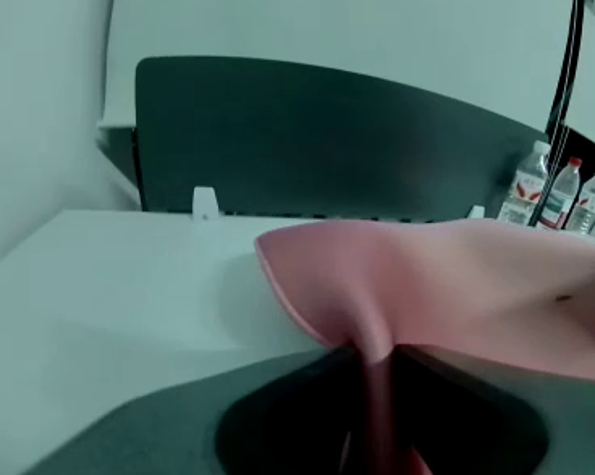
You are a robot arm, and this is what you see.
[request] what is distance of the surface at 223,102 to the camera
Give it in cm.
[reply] ~33.7 centimetres
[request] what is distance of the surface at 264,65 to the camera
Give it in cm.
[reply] ~31.0 centimetres
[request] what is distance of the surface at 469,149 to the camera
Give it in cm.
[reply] ~35.6 centimetres
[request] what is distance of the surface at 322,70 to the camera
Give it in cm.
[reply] ~31.0 centimetres
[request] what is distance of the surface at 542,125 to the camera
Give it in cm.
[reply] ~47.8 centimetres
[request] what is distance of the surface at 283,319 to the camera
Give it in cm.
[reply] ~24.8 centimetres
